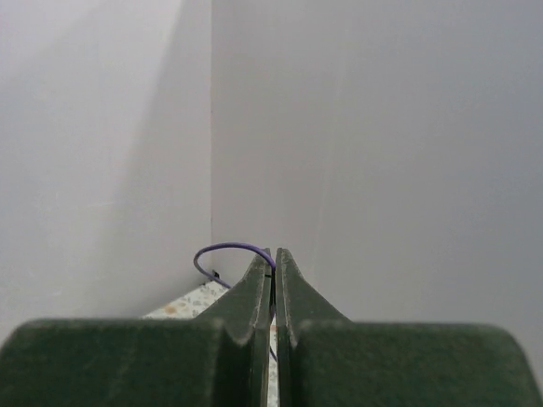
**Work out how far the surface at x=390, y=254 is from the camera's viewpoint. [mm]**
765 millimeters

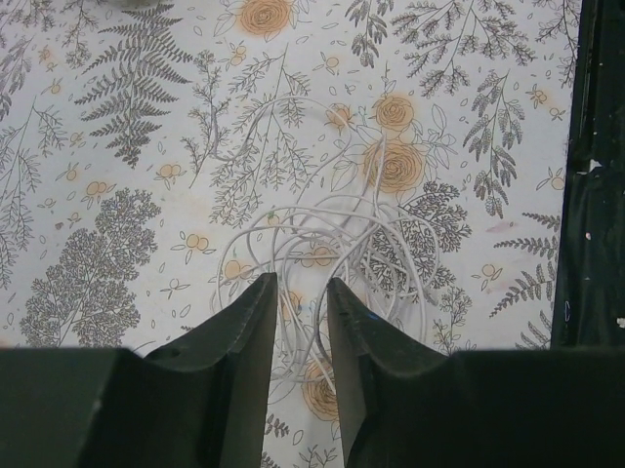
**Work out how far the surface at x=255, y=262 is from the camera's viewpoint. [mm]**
256 millimeters

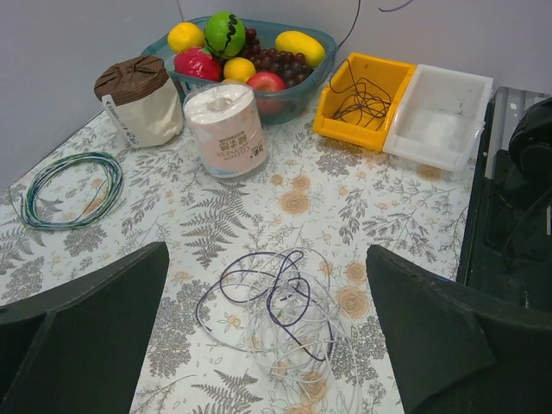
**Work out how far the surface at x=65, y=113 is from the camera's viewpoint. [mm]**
662 millimeters

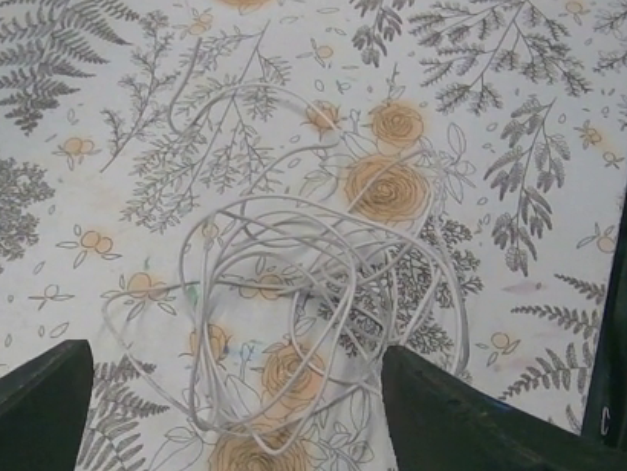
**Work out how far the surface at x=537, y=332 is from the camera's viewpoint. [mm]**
269 millimeters

